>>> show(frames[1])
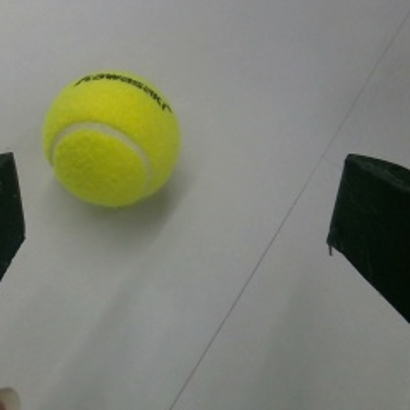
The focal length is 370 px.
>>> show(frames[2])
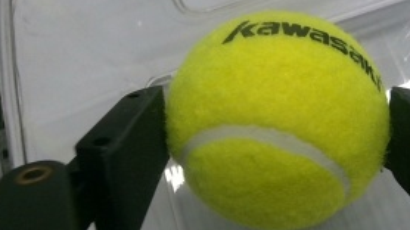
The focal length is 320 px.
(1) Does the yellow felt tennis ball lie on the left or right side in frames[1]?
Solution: Left.
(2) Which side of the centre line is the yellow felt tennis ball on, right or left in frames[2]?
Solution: Right.
